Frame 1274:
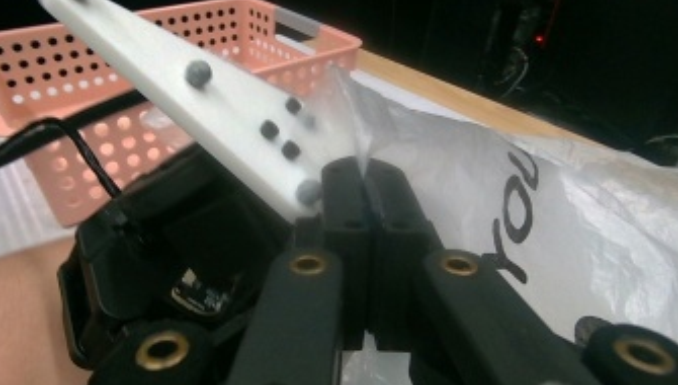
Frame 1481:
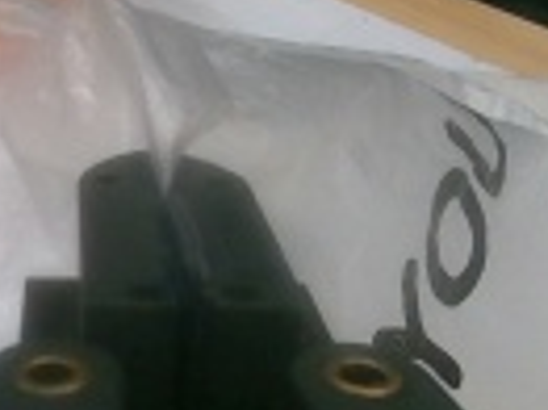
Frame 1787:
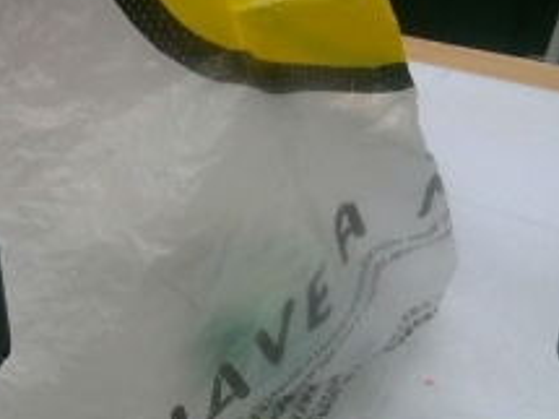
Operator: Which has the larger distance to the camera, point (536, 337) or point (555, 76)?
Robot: point (555, 76)
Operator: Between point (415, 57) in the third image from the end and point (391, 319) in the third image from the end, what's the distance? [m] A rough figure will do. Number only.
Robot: 1.5
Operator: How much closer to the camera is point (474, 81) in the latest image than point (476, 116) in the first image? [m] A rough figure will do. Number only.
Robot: 0.1
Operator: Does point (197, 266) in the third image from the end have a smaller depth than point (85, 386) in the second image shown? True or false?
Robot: false
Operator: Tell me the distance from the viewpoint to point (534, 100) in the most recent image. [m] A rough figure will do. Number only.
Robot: 0.3
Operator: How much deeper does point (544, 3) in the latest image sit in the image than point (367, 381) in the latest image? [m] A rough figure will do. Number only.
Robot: 1.3
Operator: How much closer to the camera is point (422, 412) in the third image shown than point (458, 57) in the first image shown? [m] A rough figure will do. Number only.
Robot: 1.4
